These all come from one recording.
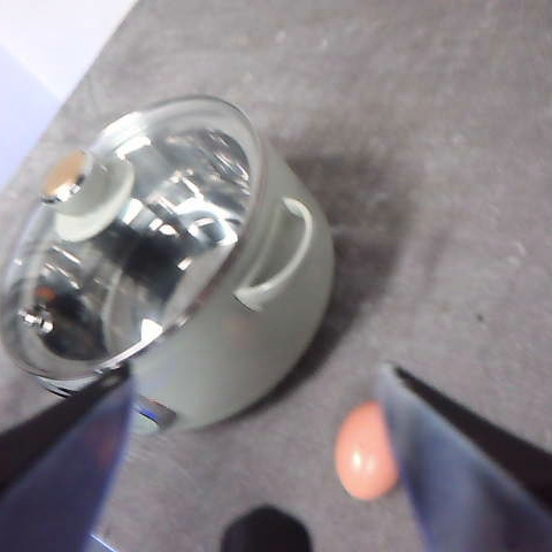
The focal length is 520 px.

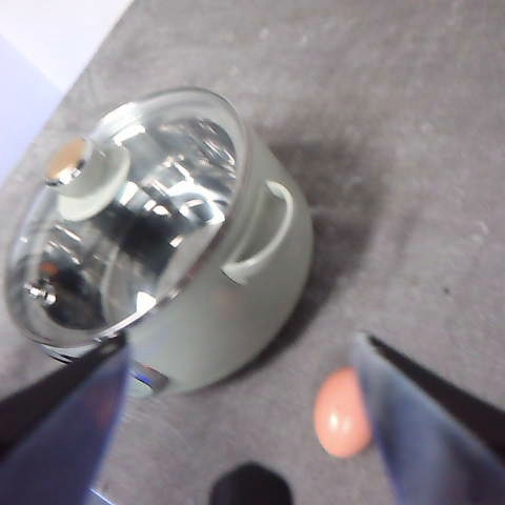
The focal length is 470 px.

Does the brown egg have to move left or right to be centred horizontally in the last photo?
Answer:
left
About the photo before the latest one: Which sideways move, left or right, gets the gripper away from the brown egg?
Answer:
left
